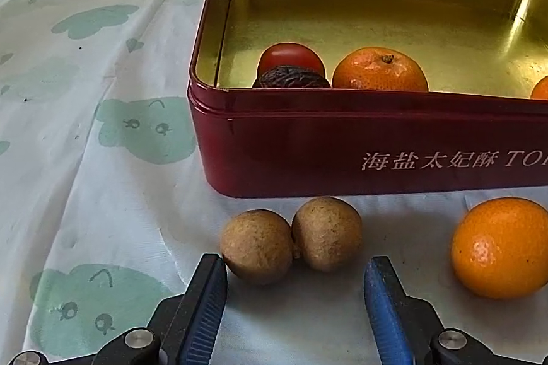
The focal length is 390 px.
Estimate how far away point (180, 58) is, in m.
0.21
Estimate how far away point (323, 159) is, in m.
0.14
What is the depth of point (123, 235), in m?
0.14
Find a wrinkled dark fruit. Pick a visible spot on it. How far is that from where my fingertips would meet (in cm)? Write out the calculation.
Where the fingertips would meet: pixel (294, 264), depth: about 13.1 cm
Wrinkled dark fruit: pixel (285, 77), depth: about 13.9 cm
Ahead = object depth - fingertip depth = 13.9 - 13.1 = 0.8 cm
Right of the fingertips: about -0.3 cm
Down from the fingertips: about -6.6 cm
Straight-line distance = sqrt(ahead^2 + right^2 + down^2) = sqrt(0.8^2 + (-0.3)^2 + (-6.6)^2) = 6.7 cm
